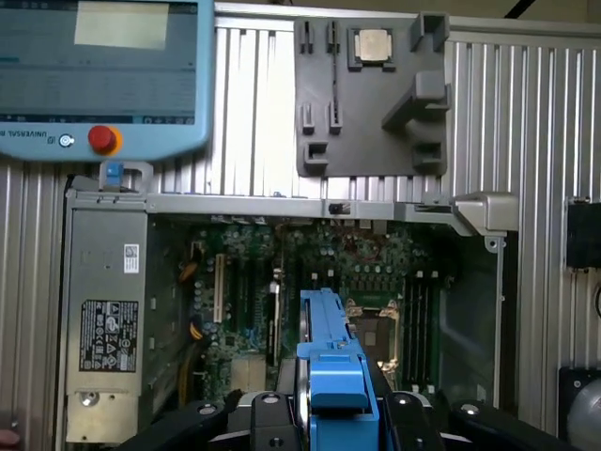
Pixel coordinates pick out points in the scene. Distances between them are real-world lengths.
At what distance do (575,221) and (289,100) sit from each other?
0.416 m

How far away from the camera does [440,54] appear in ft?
1.672

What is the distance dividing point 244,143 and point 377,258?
23.6 cm

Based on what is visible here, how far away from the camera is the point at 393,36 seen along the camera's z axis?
0.505m

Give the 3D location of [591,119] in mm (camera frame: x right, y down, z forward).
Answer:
(415, -157, 521)

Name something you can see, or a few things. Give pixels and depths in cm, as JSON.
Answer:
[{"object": "grey parts holder", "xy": [372, 104], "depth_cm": 50.3}, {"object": "processor chip", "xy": [374, 44], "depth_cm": 49.1}, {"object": "teach pendant", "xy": [103, 76], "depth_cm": 46.2}, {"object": "red button", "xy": [101, 140], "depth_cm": 43.2}]

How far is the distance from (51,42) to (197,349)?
425mm

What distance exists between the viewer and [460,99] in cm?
51.5

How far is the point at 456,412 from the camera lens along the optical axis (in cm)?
10.5

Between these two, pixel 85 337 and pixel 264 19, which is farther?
pixel 264 19

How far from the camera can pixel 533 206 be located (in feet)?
1.692

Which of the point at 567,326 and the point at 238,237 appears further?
the point at 567,326

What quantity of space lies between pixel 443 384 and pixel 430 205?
0.261 meters

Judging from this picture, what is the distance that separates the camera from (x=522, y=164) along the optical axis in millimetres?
516

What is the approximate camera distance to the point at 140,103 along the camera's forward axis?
461 millimetres

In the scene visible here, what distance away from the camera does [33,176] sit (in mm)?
497

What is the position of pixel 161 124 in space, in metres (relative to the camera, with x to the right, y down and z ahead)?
(-0.172, -0.131, 0.456)

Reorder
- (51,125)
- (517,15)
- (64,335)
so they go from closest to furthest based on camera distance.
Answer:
(64,335) → (51,125) → (517,15)
